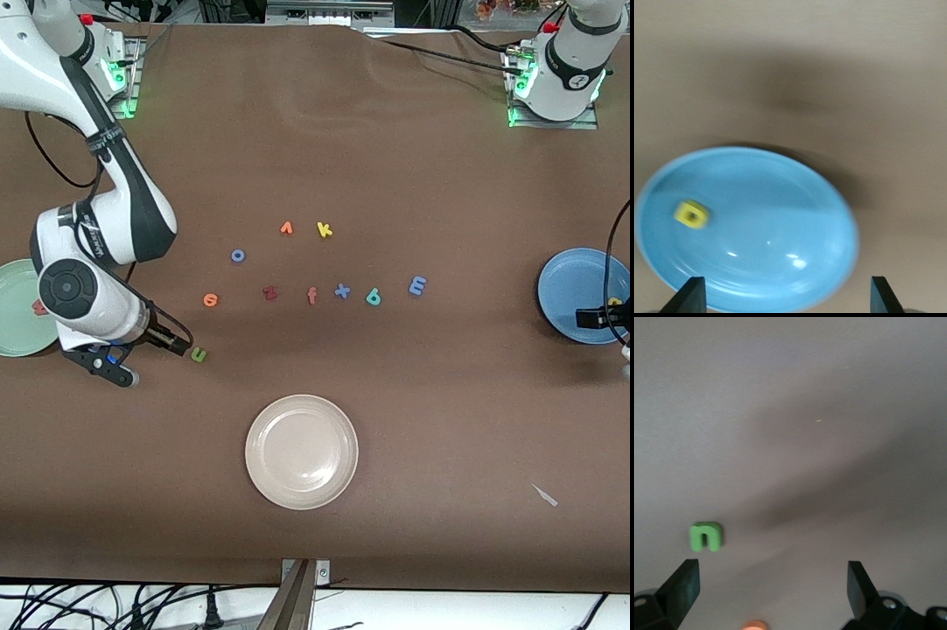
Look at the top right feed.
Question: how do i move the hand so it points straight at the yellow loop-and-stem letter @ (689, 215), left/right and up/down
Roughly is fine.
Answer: 0.10 metres left and 0.02 metres up

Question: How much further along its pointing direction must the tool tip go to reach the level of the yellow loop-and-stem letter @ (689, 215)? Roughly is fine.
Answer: 0.10 metres

